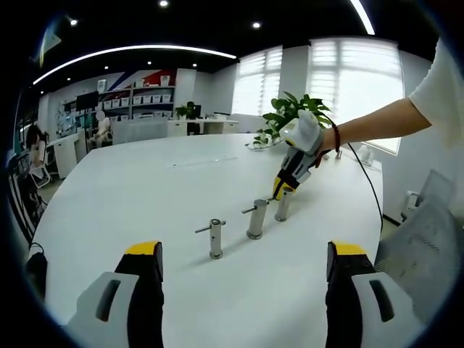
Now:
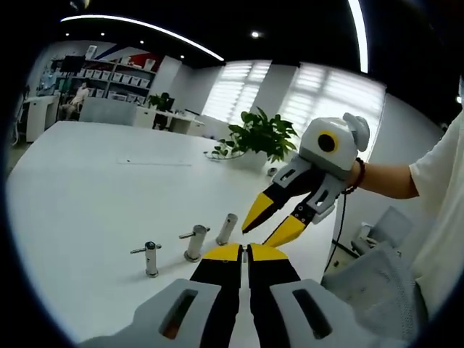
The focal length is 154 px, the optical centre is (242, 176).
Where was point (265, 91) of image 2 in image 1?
[287, 76]
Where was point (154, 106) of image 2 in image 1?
[183, 117]
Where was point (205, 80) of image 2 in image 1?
[225, 80]
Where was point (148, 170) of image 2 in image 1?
[196, 168]
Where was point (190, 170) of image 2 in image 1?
[236, 162]
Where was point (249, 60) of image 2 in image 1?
[260, 51]
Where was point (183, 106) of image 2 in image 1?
[211, 110]
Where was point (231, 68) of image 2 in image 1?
[246, 63]
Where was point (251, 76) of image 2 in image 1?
[268, 65]
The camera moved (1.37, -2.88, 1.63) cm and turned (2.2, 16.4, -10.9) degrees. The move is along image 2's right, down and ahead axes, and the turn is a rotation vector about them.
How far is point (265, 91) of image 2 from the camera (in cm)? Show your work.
Match in image 1: (287, 76)
Lens distortion: too large to triangulate
Depth by eye ~ 269.6 cm
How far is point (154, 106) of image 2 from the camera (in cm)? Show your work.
Match in image 1: (183, 117)
Lens distortion: too large to triangulate
Depth by eye ~ 260.0 cm
